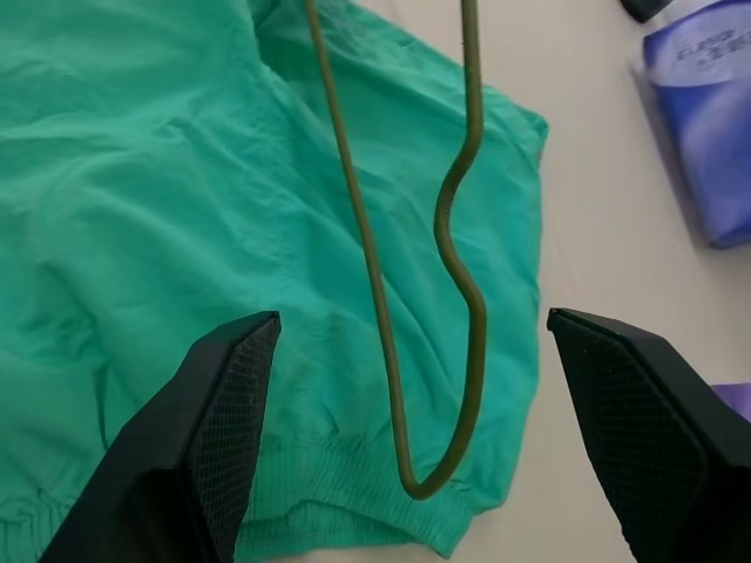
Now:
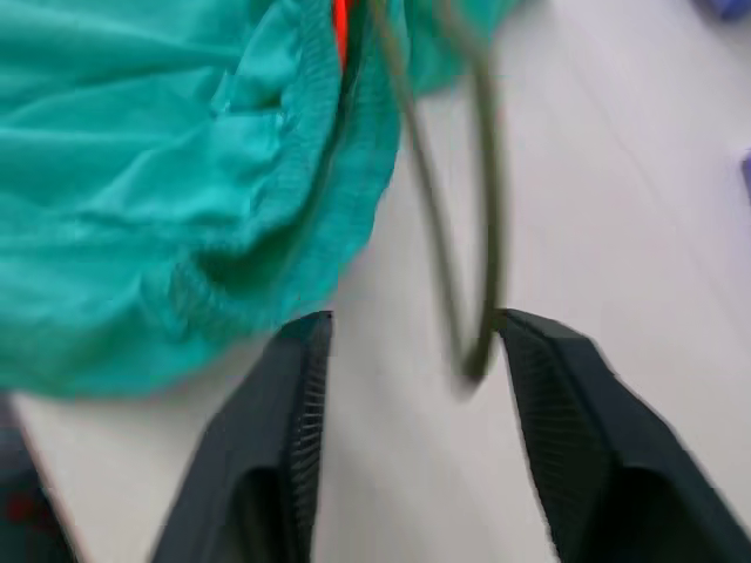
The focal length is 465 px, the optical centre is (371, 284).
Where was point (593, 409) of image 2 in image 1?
on the gripper
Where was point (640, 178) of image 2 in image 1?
hidden
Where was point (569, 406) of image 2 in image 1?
on the gripper
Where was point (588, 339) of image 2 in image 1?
on the gripper
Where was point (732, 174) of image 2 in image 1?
hidden
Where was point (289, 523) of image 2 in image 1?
on the gripper
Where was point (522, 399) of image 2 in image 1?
on the gripper
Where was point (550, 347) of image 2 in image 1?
on the gripper
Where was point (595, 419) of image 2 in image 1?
on the gripper
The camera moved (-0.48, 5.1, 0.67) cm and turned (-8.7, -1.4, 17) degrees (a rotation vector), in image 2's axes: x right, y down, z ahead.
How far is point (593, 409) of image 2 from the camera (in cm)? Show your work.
Match in image 1: it moves with the camera, so can't triangulate
Depth by eye ≈ 6.4 cm
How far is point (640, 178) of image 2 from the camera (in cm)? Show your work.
Match in image 1: hidden, so can't triangulate
Depth by eye ≈ 32.5 cm
